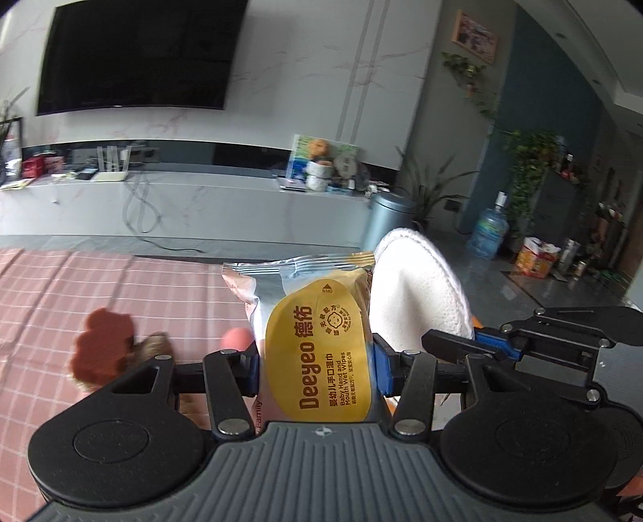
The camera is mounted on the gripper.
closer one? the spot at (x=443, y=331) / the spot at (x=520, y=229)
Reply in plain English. The spot at (x=443, y=331) sits closer.
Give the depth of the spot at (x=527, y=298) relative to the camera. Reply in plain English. I'd estimate 5.7 ft.
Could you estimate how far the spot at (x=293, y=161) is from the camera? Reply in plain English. Close to 5.4 ft.
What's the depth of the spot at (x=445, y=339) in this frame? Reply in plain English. That's 0.5 ft.
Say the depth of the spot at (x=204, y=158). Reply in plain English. The depth is 5.0 ft.
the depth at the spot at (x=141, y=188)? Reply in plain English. I'd say 4.1 ft.
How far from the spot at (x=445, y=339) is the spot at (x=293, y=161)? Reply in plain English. About 5.4 ft.
